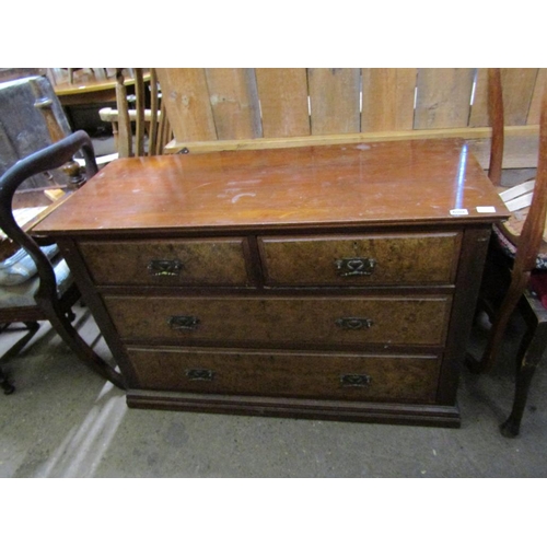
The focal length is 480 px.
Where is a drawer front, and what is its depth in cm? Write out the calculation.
Location: (281, 318)
Edge pixels: (111, 315), (445, 322)
Size in the image = √((445 − 111)² + (322 − 315)²) = 334 px
Physical size ≈ 95.5 cm
Distance from the camera = focal length × physical size ÷ size in the image = 480 × 95.5 ÷ 334 = 137.2 cm
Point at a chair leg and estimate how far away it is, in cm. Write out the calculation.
Location: (500, 326)
Edge pixels: (477, 372), (524, 274)
Size in the image = √((524 − 477)² + (372 − 274)²) = 109 px
Physical size ≈ 31.3 cm
Distance from the camera = focal length × physical size ÷ size in the image = 480 × 31.3 ÷ 109 = 137.8 cm
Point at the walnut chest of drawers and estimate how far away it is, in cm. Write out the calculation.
Location: (287, 278)
Edge pixels: (73, 271), (477, 281)
Size in the image = √((477 − 73)² + (281 − 271)²) = 404 px
Physical size ≈ 112.1 cm
Distance from the camera = focal length × physical size ÷ size in the image = 480 × 112.1 ÷ 404 = 133.2 cm
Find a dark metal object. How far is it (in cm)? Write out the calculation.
Location: (356, 266)
Edge pixels: (336, 267), (375, 265)
Size in the image = √((375 − 336)² + (267 − 265)²) = 39 px
Physical size ≈ 9.9 cm
Distance from the camera = focal length × physical size ÷ size in the image = 480 × 9.9 ÷ 39 = 121.8 cm
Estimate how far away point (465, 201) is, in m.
1.152
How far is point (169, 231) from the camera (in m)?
1.226
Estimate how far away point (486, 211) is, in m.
1.104
